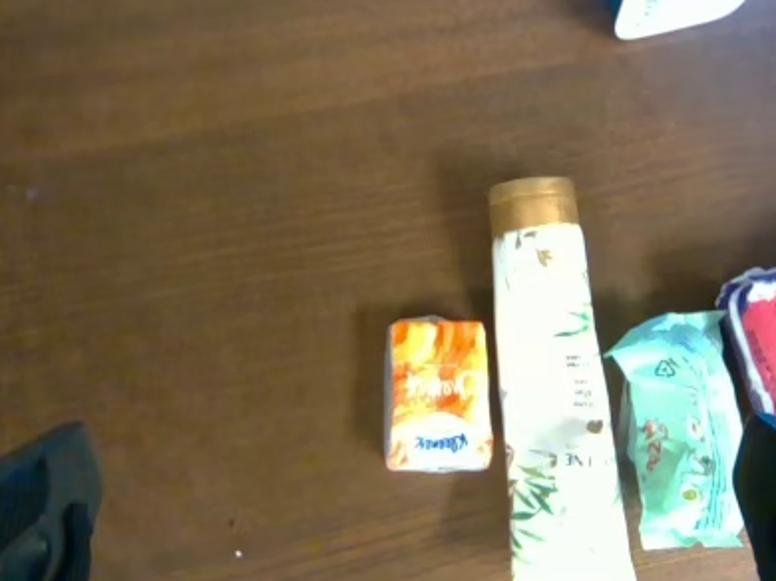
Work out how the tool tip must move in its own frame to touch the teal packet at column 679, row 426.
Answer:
126 millimetres right / 154 millimetres down / 169 millimetres forward
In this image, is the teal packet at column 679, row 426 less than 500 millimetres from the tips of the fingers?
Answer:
Yes
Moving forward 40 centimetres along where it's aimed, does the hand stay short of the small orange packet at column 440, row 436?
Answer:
No
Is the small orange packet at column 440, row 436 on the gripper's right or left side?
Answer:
Right
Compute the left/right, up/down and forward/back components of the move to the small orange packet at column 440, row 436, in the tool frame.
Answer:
10 millimetres right / 173 millimetres down / 182 millimetres forward
